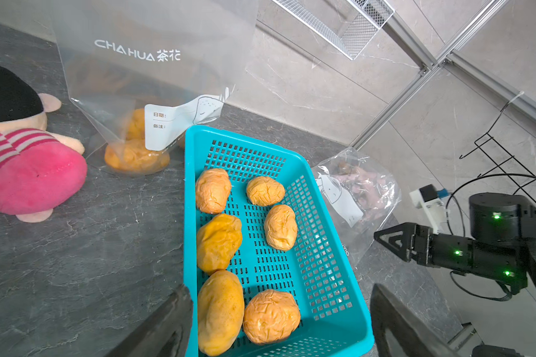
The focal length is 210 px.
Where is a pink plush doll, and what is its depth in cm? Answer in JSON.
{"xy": [34, 167], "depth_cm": 24.5}
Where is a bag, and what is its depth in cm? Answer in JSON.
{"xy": [153, 58], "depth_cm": 22.6}
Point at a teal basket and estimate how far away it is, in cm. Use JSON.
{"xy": [310, 271], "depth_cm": 39.3}
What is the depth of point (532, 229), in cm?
28.3
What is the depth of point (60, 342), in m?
0.217
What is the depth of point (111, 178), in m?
0.339
